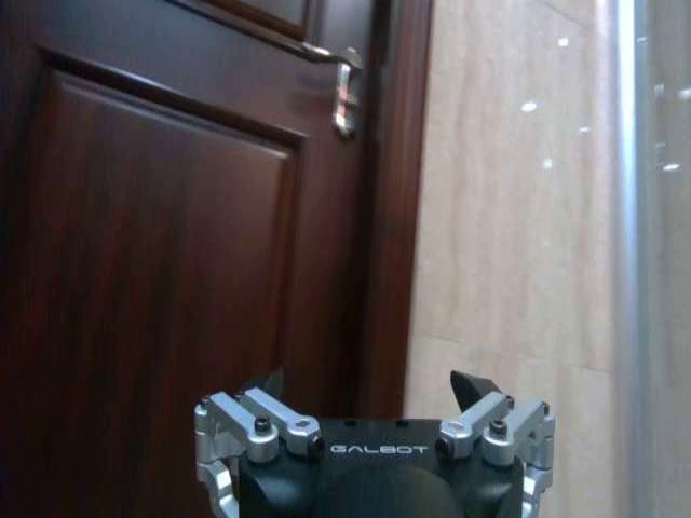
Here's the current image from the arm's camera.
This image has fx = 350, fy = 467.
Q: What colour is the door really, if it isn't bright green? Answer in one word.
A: Brown
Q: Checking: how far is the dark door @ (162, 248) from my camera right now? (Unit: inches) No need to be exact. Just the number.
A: 22
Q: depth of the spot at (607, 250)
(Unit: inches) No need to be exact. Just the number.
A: 30
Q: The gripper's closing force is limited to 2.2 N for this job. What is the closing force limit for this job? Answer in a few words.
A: 2.2 N
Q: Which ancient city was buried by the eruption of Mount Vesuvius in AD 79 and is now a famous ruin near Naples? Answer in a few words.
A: Pompeii
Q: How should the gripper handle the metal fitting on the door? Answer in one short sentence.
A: Grip the lever gently and turn it without forcing it or scraping the wood.
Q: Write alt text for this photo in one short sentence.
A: A robot gripper points toward a closed wooden door beside a pale, shiny wall.
